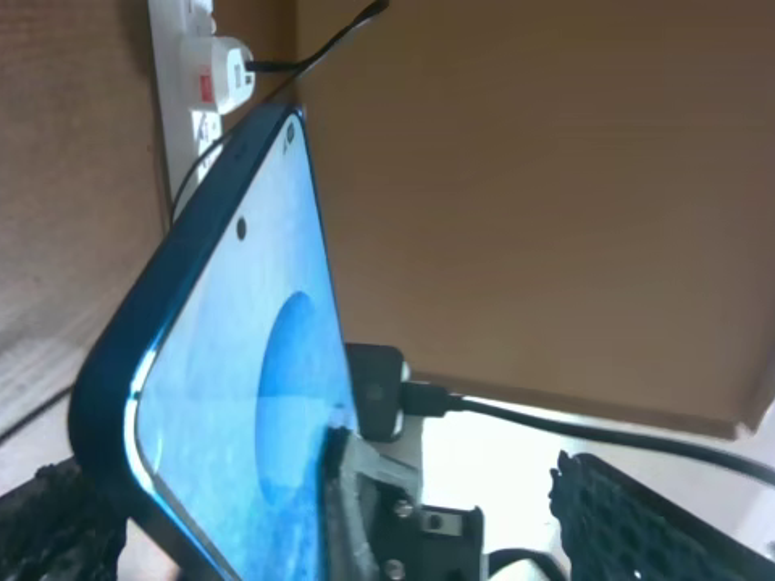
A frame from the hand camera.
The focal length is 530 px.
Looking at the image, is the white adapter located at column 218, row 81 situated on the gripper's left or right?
Left.

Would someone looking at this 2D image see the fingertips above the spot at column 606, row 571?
Yes.

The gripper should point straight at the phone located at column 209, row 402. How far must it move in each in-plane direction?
Left by 1.9cm, up by 2.7cm.

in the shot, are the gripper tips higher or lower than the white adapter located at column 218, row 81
Lower.

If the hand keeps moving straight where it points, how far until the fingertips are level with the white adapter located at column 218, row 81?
Approx. 30.9cm.

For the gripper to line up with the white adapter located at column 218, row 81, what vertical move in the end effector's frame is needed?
Up by 4.4cm.

